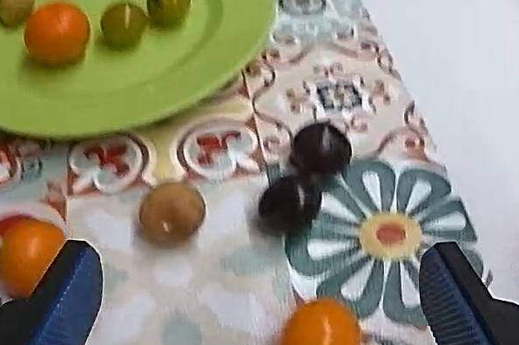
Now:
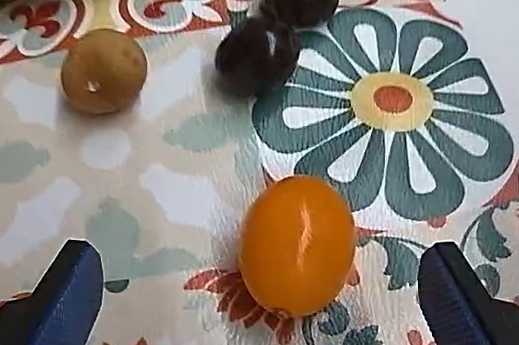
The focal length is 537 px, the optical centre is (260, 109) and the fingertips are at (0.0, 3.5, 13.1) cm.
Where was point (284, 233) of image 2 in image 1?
[312, 338]
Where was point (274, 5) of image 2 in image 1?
[302, 160]
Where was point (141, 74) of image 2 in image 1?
[201, 217]
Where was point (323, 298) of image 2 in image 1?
out of view
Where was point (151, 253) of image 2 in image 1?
out of view
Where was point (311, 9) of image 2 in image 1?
[330, 163]
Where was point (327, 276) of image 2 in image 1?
out of view
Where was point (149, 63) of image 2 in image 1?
[207, 208]
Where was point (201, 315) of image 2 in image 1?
out of view
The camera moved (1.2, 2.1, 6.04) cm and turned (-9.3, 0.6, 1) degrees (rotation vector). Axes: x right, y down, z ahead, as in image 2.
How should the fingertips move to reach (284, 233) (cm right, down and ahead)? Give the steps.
Match in image 1: (312, 338)
Lens distortion: too large to triangulate
Depth by eye ≈ 13.0 cm
Right of the camera = (x - centre x) × depth / focal length = (284 - 260) × 13.0 / 537 = 0.6 cm
Down from the camera = (y - centre y) × depth / focal length = (233 - 109) × 13.0 / 537 = 3.0 cm
From the fingertips = (right, down, depth) - fingertips = (0.6, 3.0, 13.0) - (0.0, 3.5, 13.1) = (0.6, -0.5, -0.1) cm
Would the fingertips close on that exact spot? yes
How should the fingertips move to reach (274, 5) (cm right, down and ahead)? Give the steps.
Match in image 1: (302, 160)
Lens distortion: small
Without the rotation = (302, 160) rotated by (9.3, -0.6, -1) degrees = (296, 72)
Parallax in y = 72 - 5 = 67 px
Pixels from centre = 72 - 109 = -37 px
Depth = (focal length × move down - pixels from centre × move ahead) / parallax = (537 × 2.1 - (-37) × 6.04) / 67 = (1127.7 - (-223.48)) / 67 = 1351.18 / 67 = 20.2 cm
Right of the camera = (x - centre x) × depth / focal length = (274 - 260) × 20.2 / 537 = 0.5 cm
Down from the camera = (y - centre y) × depth / focal length = (5 - 109) × 20.2 / 537 = -3.9 cm
From the fingertips = (right, down, depth) - fingertips = (0.5, -3.9, 20.2) - (0.0, 3.5, 13.1) = (0.5, -7.4, 7.1) cm
Would the fingertips close on that exact spot? no
